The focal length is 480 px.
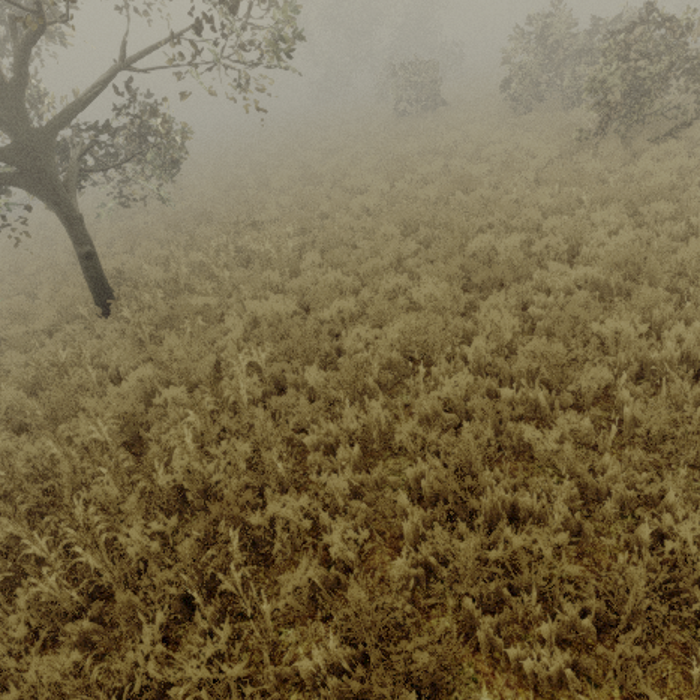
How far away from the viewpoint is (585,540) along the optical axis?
396 centimetres

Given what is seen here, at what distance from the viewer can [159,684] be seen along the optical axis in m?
3.68

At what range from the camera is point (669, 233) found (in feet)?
24.8

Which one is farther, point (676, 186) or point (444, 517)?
point (676, 186)

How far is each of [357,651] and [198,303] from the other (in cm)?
669

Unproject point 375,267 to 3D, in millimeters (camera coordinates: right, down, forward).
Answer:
(441, -1476, 8376)

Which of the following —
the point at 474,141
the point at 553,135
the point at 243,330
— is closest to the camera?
the point at 243,330

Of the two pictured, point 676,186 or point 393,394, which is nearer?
point 393,394

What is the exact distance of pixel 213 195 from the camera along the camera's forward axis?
1812 centimetres

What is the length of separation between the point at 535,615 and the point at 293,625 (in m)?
1.85

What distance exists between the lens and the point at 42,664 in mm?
3707

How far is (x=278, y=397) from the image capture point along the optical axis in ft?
19.5

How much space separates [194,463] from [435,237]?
6811 mm

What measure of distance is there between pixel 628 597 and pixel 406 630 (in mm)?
1556

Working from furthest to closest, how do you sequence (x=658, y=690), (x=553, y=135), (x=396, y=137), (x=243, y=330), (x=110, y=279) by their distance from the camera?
(x=396, y=137), (x=553, y=135), (x=110, y=279), (x=243, y=330), (x=658, y=690)

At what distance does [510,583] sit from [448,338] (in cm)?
333

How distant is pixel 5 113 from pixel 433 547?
404 inches

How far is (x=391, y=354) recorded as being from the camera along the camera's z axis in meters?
6.22

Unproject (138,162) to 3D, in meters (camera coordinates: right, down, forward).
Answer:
(-5.74, -5.11, 12.61)

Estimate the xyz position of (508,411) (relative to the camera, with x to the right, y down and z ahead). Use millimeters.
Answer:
(1666, 628, 5123)

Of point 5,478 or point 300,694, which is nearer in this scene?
point 300,694

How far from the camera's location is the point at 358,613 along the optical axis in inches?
141

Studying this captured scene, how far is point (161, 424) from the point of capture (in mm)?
6150
